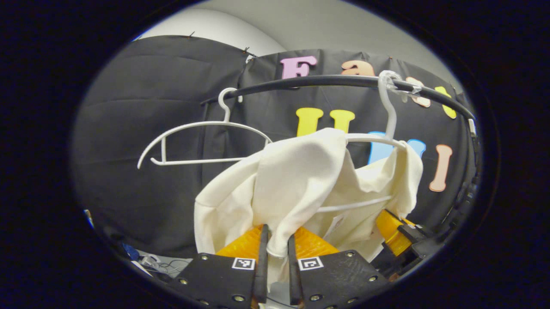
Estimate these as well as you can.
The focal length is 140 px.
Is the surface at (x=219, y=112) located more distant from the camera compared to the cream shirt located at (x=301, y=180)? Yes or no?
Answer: Yes.
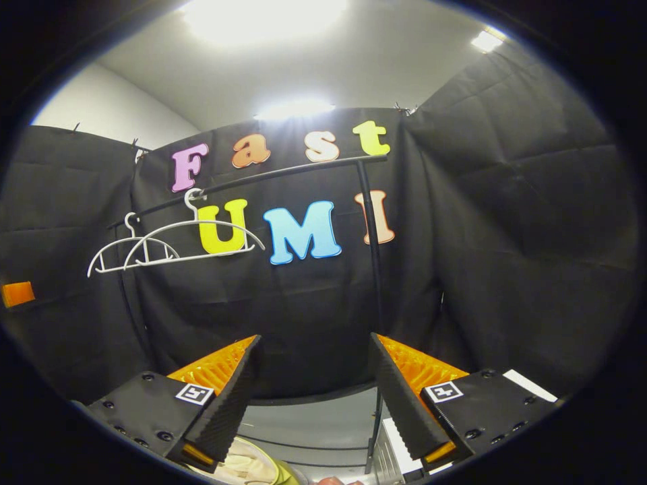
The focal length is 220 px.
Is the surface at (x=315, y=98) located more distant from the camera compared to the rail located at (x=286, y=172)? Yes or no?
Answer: Yes.
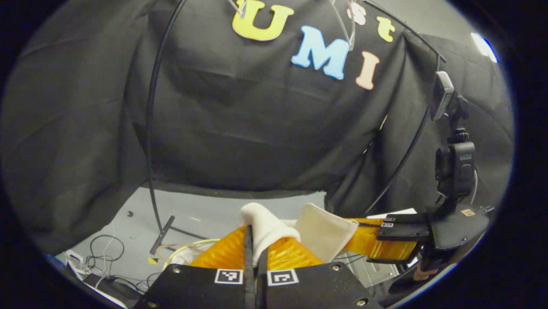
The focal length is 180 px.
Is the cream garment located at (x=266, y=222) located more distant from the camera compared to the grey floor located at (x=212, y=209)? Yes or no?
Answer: No.
